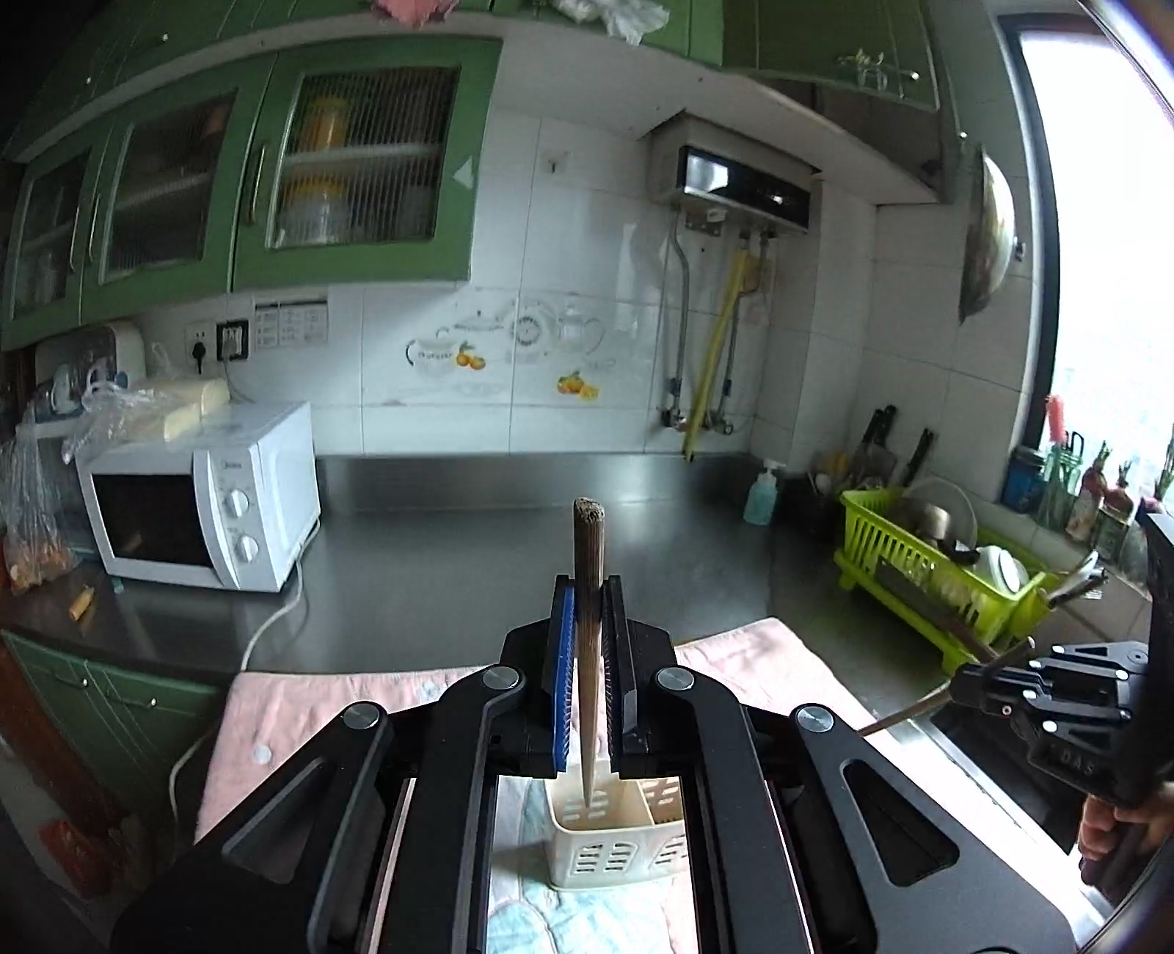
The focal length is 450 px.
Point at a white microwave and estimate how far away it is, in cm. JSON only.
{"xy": [218, 508], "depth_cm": 49.7}
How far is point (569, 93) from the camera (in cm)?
61.7
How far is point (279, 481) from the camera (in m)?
0.601
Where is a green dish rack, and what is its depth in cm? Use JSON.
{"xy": [862, 541], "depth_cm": 74.5}
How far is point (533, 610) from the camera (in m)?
0.664
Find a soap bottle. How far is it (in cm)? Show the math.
Location: (760, 501)
Opposite edges: (754, 524), (772, 461)
Apparent size = √((772 - 754)² + (524 - 461)²) = 66 px
Real size ≈ 15.9 cm
Depth = focal length × real size / apparent size = 450 × 15.9 / 66 = 108.4 cm
